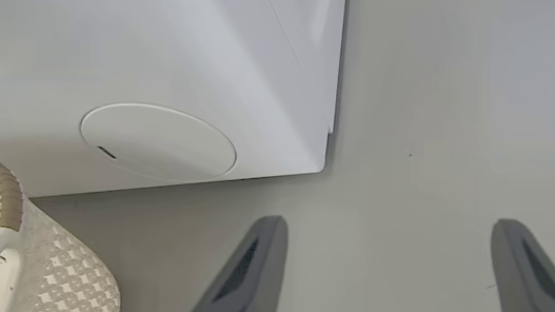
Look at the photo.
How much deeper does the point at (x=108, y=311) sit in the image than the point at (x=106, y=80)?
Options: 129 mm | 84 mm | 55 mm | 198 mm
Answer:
84 mm
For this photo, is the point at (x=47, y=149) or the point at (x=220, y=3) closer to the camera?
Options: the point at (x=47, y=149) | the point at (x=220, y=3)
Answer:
the point at (x=220, y=3)
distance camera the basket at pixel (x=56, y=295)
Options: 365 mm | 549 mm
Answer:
365 mm
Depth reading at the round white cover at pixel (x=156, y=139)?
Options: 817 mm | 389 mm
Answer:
389 mm
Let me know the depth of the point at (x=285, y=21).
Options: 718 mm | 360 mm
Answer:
360 mm
